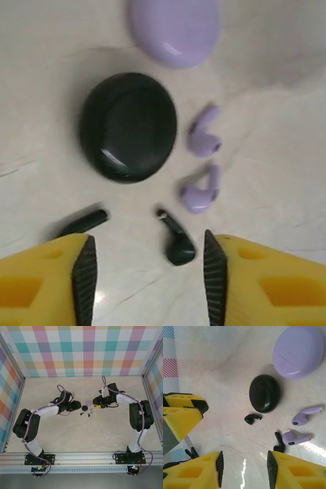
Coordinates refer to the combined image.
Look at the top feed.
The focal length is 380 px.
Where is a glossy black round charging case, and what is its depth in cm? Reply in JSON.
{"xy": [129, 125], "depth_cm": 16.0}
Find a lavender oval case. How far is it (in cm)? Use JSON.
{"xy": [175, 17], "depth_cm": 17.5}
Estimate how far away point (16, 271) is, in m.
0.071
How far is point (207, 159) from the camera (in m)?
0.218
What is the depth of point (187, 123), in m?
0.208
